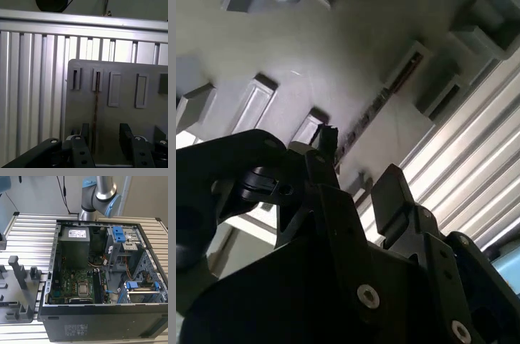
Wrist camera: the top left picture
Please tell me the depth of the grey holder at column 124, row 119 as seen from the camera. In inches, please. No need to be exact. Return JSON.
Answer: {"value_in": 9}
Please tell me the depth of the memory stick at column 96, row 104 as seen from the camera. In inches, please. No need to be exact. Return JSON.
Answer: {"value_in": 9}
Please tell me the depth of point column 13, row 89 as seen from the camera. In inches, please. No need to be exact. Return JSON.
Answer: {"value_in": 10}
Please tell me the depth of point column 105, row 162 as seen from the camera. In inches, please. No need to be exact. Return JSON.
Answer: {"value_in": 10}
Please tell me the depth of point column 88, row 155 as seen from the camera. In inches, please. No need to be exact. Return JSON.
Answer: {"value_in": 3}
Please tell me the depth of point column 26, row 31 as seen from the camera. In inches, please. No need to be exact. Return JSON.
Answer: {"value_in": 10}
